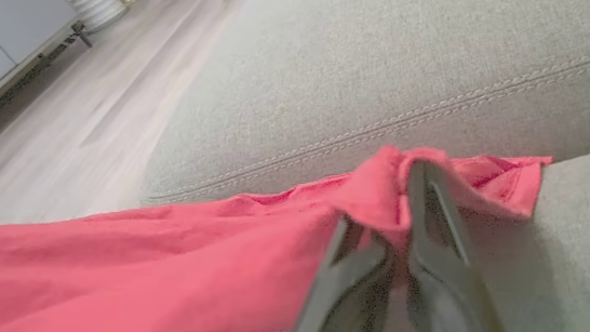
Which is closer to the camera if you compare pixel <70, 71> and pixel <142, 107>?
Pixel <142, 107>.
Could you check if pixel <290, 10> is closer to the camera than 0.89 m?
Yes.
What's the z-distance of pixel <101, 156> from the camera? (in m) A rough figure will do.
1.7 m.
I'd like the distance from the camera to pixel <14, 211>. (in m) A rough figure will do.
1.7 m.
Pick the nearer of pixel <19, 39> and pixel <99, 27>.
Pixel <19, 39>.
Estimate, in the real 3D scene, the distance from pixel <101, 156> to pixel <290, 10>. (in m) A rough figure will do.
1.2 m.
